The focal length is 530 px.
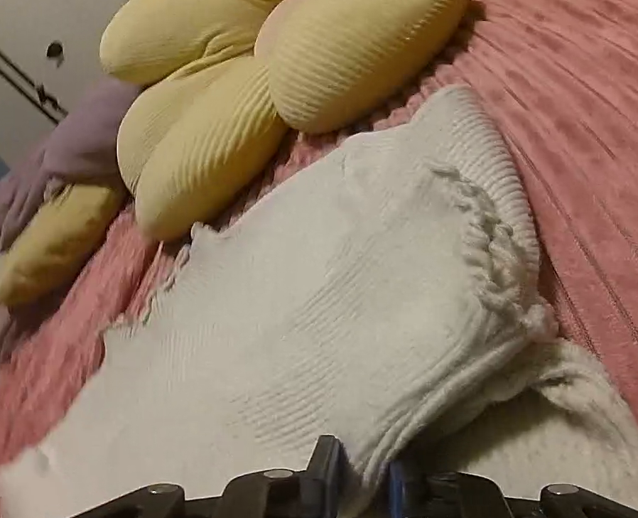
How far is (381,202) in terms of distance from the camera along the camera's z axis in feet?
0.64

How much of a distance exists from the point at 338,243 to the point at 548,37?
0.14m

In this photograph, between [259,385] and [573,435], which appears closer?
[573,435]

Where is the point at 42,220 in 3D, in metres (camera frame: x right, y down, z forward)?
(-0.422, -0.069, 0.733)

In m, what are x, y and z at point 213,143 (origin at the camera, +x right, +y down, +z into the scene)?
(-0.076, -0.084, 0.370)

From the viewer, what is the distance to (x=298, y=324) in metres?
0.19

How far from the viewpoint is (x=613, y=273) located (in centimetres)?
12.4

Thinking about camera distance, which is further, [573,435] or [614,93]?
[614,93]

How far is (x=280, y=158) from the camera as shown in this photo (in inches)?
15.09

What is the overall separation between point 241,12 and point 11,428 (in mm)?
537

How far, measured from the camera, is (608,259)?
12.8cm

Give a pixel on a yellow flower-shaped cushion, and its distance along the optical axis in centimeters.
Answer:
(301, 38), 32.9 centimeters

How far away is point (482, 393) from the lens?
11.2 cm

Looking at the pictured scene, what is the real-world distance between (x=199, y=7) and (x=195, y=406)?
485 millimetres

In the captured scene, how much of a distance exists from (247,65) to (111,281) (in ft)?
0.90

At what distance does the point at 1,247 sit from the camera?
3.113 ft

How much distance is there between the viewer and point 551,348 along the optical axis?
0.366ft
